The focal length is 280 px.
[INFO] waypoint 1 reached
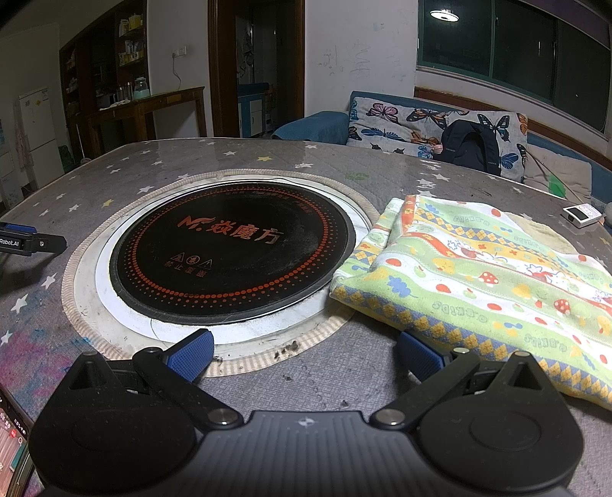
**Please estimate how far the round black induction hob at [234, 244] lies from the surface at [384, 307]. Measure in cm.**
12.1 centimeters

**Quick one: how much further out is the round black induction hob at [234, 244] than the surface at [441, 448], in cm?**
16.1 centimeters

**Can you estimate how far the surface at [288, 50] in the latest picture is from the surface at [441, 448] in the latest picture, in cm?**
394.8 centimeters

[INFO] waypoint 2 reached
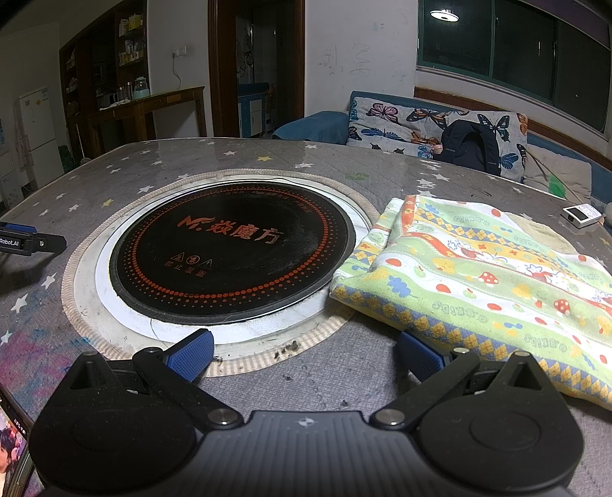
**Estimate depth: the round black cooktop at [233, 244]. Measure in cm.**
20.3 centimeters

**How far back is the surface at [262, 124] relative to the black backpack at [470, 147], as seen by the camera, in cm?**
180.9 centimeters

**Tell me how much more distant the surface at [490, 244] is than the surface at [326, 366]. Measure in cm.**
3.6 centimeters

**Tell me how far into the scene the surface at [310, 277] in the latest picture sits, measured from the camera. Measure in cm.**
17.3 centimeters

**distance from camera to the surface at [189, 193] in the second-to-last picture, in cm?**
28.1 centimeters

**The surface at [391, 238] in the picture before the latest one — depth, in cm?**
17.1 centimeters

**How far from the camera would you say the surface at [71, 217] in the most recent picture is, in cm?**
24.9 centimeters

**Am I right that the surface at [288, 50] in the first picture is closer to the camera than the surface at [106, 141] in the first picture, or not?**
no

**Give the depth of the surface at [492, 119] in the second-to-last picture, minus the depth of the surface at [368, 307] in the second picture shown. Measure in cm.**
99.2 centimeters

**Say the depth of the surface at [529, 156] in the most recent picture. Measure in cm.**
110.7 centimeters

